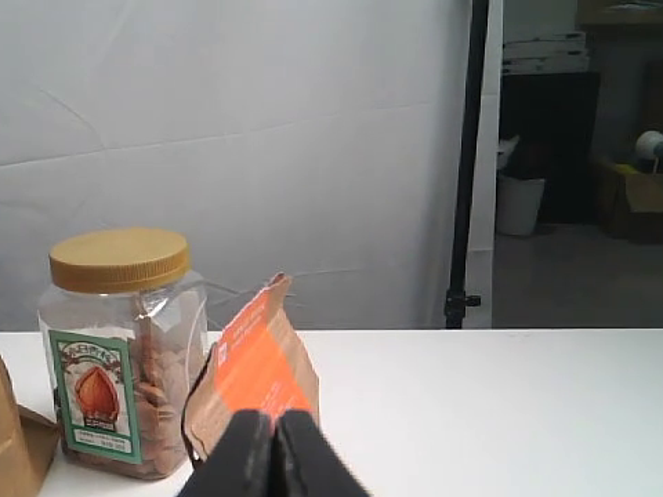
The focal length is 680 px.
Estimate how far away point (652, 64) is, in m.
3.000
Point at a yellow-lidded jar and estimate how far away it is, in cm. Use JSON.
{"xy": [123, 303], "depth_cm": 45.2}
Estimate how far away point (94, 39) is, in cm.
87.5
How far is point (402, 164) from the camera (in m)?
0.944
